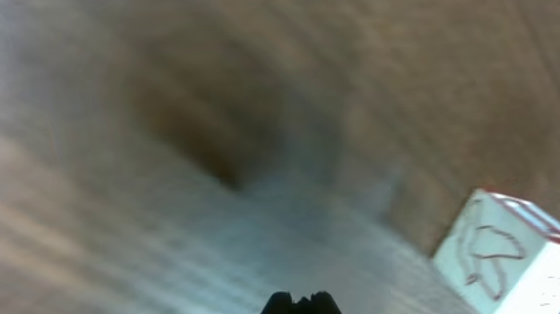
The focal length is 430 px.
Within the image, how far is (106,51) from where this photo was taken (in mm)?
81

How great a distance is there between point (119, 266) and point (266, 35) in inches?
2.49

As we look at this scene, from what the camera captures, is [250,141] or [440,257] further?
[440,257]

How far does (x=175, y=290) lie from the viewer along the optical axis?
0.112 metres

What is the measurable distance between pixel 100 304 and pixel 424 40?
0.331 feet

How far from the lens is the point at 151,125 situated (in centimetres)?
9.0

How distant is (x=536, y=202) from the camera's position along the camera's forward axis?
15.0 centimetres

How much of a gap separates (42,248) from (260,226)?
4.9 cm

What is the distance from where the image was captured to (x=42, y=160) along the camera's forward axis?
8.6 cm

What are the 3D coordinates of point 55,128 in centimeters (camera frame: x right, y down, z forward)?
(-4.2, -0.5, 8.4)

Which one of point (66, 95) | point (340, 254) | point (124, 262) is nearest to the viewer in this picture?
point (66, 95)

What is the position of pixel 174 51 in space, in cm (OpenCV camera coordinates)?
(-2.0, -2.0, 8.4)

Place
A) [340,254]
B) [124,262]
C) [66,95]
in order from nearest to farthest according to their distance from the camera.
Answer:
[66,95], [124,262], [340,254]

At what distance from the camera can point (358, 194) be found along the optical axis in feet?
0.387

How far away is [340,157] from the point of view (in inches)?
4.33

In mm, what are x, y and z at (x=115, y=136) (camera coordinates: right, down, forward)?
(-33, -4, 89)

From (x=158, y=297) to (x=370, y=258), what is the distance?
6.2 cm

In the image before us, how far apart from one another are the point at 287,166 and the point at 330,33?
33 mm

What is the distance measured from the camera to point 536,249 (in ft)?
0.363

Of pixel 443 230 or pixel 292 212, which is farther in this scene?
pixel 443 230

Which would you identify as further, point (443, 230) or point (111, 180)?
point (443, 230)

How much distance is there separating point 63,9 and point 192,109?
29mm

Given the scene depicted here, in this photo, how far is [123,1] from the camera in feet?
0.255
